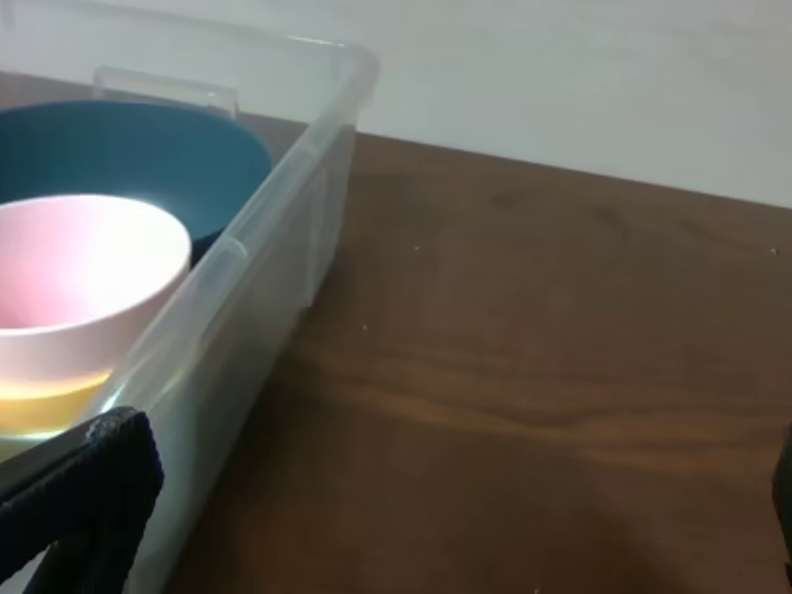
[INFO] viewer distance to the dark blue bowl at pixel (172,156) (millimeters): 365
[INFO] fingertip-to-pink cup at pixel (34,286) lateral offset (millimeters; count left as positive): 140
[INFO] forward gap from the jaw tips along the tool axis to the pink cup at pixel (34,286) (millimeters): 113
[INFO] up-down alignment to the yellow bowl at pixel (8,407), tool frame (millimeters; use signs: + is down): 42
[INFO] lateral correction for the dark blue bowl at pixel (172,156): left
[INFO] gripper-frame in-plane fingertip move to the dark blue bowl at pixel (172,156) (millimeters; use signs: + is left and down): (163, 41)
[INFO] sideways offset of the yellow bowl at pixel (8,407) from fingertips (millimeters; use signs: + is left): 120
